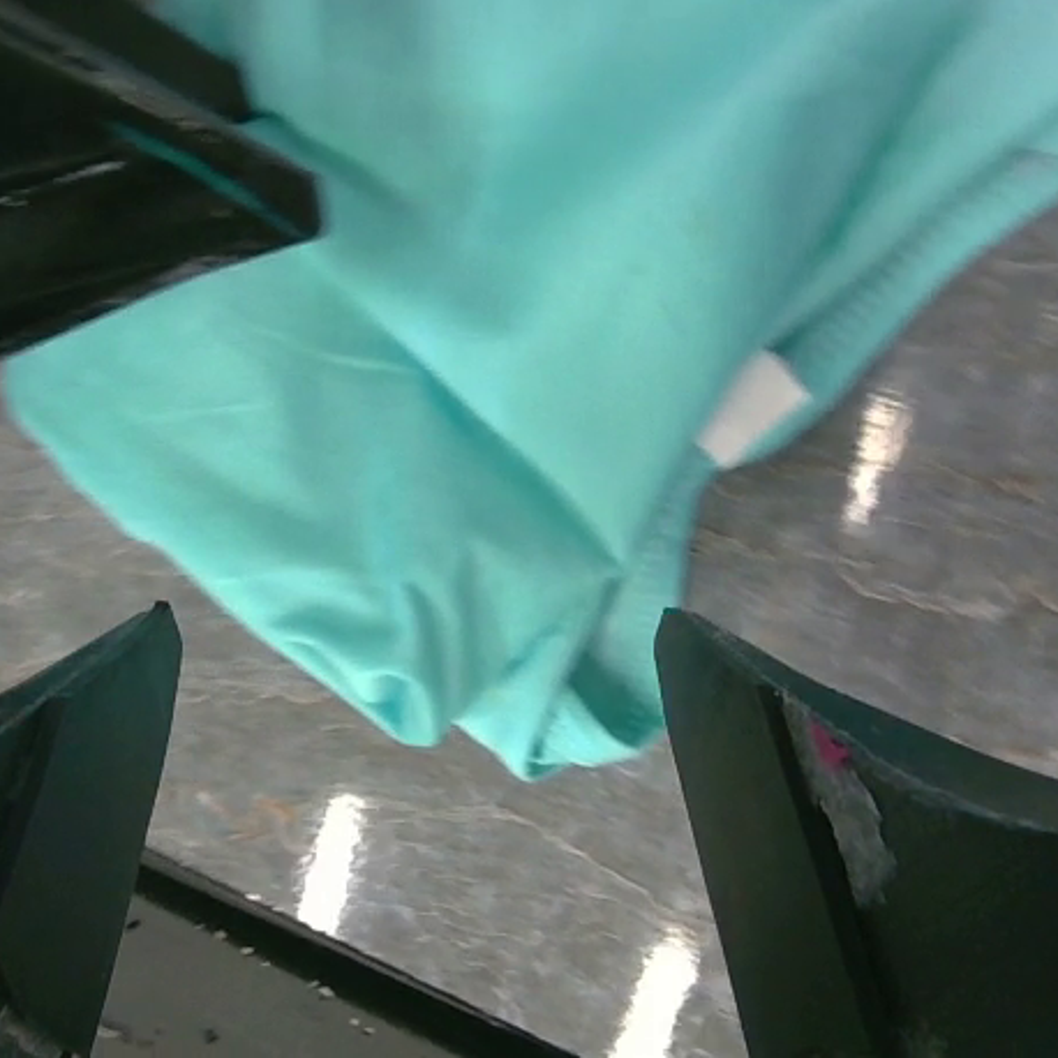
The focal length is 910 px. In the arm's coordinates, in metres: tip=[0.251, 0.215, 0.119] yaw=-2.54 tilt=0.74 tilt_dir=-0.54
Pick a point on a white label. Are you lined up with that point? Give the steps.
White label: at (768, 389)
Where the gripper would land if lowered vertically: (532, 530)
Error right in the picture ~ 0.053 m
Error up in the picture ~ 0.034 m
Picture right, in the arm's axes = (cos(yaw), sin(yaw)) = (cos(-2.54), sin(-2.54)) = (-0.824, -0.566)
Picture up, in the arm's axes = (-sin(yaw), cos(yaw)) = (0.566, -0.824)
Move = error right * picture right + error up * picture up = 0.053 * (-0.824, -0.566) + 0.034 * (0.566, -0.824) = (-0.024, -0.058) m
Target = tip + move = (0.251, 0.215) + (-0.024, -0.058) = (0.227, 0.157) m
Distance to move = sqrt((-0.024)**2 + (-0.058)**2) = 0.063 m
Lined up (within 0.02 m)? 0.063 >= 0.02, so no
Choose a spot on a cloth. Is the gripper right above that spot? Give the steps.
Cloth: at (624, 174)
Where the gripper would land if lowered vertically: (532, 530)
Error right in the picture ~ 0.023 m
Error up in the picture ~ 0.079 m
Picture right, in the arm's axes = (cos(yaw), sin(yaw)) = (cos(-2.54), sin(-2.54)) = (-0.824, -0.566)
Picture up, in the arm's axes = (-sin(yaw), cos(yaw)) = (0.566, -0.824)
Move = error right * picture right + error up * picture up = 0.023 * (-0.824, -0.566) + 0.079 * (0.566, -0.824) = (0.026, -0.078) m
Target = tip + move = (0.251, 0.215) + (0.026, -0.078) = (0.277, 0.137) m
Distance to move = sqrt(0.026**2 + (-0.078)**2) = 0.082 m
Lined up (within 0.02 m)? 0.082 >= 0.02, so no
